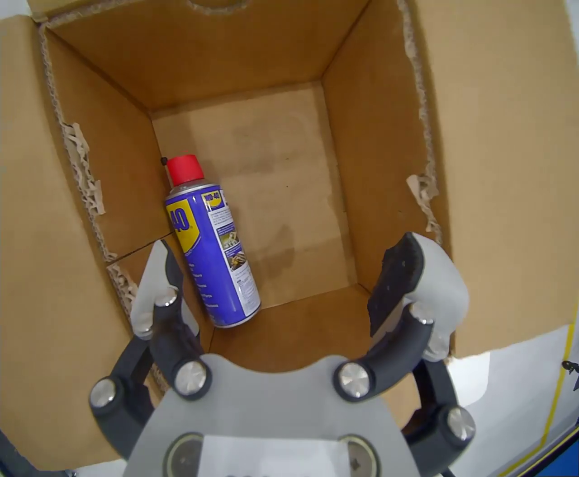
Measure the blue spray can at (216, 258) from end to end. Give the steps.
Real size: about 19.4 cm
Edges: (177, 157), (241, 324)
Apparent size = sqrt((241 - 177)^2 + (324 - 157)^2) = 179 px
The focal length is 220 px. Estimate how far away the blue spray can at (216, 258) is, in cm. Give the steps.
Depth = focal length * real size / apparent size = 220 * 19.4 / 179 = 23.8 cm
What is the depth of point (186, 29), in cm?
14.3
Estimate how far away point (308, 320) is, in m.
0.28
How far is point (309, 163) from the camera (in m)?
0.28
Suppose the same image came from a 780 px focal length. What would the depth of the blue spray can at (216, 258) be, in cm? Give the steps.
Depth = focal length * real size / apparent size = 780 * 19.4 / 179 = 84.5 cm
